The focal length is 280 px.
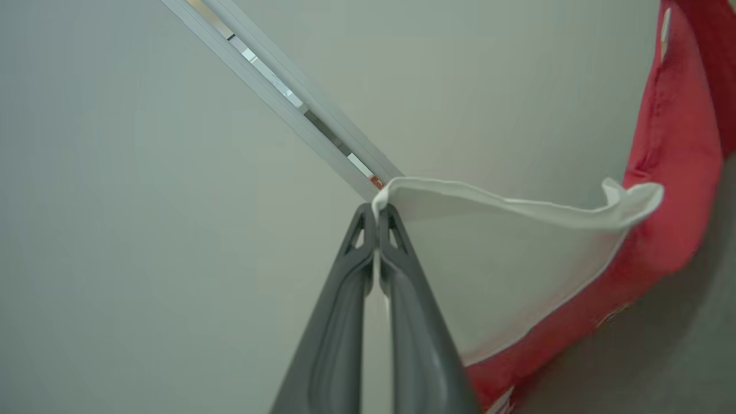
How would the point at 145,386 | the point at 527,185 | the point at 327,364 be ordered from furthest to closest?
the point at 527,185, the point at 145,386, the point at 327,364

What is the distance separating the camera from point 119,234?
1.390 ft

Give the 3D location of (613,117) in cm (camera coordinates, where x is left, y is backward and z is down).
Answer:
(-53.3, -59.0, -17.3)

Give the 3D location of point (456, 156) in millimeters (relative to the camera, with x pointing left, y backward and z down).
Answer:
(-166, -523, -76)

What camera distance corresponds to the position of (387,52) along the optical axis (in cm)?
52.3

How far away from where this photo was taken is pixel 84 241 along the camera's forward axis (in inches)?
16.33

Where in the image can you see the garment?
(673, 173)

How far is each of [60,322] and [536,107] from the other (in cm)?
90.2

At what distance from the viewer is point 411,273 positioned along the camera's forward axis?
0.244 feet

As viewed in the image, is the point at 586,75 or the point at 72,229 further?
the point at 586,75

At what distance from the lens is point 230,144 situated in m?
0.465

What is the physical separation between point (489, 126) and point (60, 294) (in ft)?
2.525

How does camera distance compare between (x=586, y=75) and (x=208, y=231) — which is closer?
(x=208, y=231)

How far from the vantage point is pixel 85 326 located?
1.317 ft

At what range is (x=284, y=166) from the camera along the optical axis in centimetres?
47.3

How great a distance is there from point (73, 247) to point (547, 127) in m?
0.857

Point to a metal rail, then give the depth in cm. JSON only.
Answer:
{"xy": [282, 92], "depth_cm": 48.9}

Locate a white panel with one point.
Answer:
(505, 264)

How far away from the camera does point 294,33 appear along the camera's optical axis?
1.646 ft

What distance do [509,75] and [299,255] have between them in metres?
0.531
